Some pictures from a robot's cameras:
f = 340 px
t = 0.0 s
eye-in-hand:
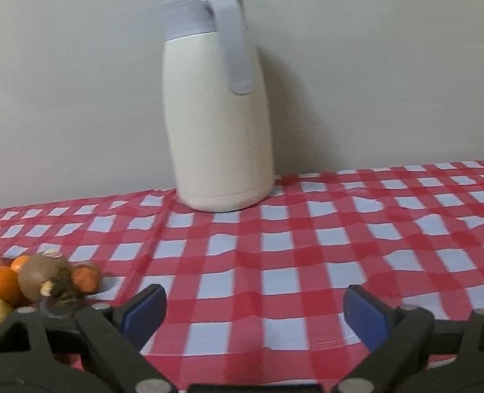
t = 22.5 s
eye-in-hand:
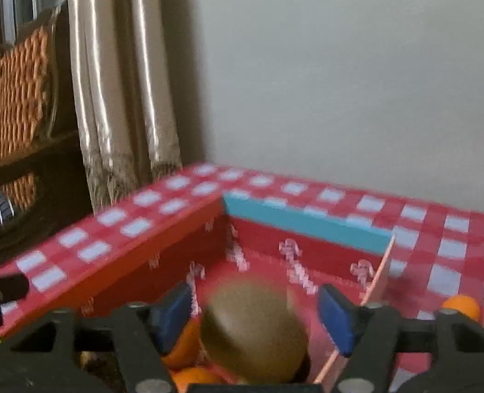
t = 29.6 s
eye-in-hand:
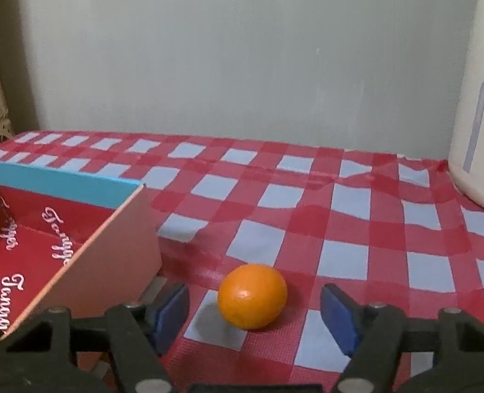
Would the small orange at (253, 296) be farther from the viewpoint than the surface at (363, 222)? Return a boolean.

false

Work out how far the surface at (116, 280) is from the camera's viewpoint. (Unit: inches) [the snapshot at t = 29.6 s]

Somewhere near 6.0 inches.

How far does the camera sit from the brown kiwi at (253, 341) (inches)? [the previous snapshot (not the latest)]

Somewhere near 4.5 inches.

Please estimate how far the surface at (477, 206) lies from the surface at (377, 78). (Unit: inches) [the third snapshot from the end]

approx 9.3 inches

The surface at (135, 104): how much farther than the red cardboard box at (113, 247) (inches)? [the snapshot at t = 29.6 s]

That's about 11.7 inches.

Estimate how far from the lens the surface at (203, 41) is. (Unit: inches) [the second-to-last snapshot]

It's 22.6 inches away.

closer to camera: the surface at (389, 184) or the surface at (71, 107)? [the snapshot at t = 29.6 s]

The nearer one is the surface at (389, 184).

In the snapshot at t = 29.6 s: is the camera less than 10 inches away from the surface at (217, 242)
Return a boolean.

true

